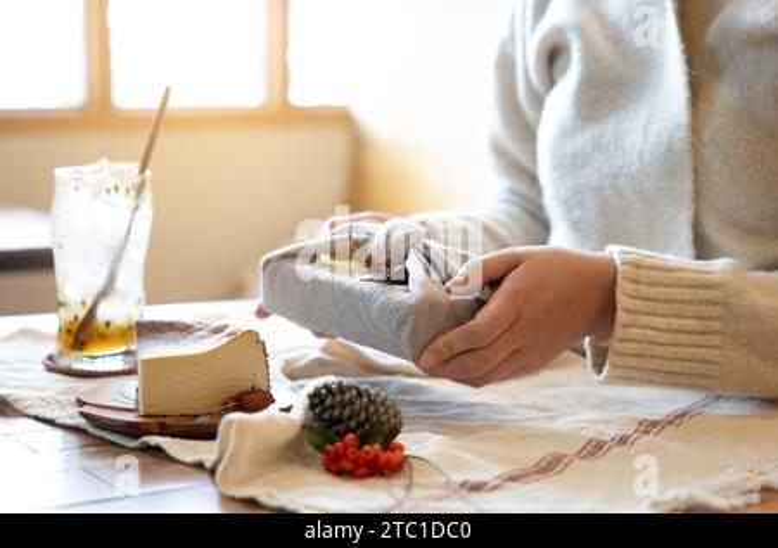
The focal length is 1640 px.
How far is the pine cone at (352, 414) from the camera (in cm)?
97.8
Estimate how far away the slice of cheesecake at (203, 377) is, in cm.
106.0
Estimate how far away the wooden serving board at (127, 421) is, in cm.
105.0
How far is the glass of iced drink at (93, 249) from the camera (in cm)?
125.3
